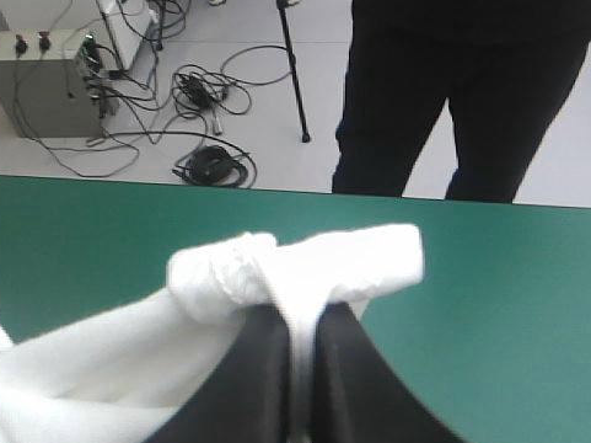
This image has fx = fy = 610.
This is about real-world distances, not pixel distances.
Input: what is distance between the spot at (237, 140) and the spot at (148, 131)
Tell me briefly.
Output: ~0.35 metres
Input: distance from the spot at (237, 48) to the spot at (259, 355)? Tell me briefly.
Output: Somewhere around 2.53 metres.
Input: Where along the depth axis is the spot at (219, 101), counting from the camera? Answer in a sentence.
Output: Its depth is about 2.27 metres.
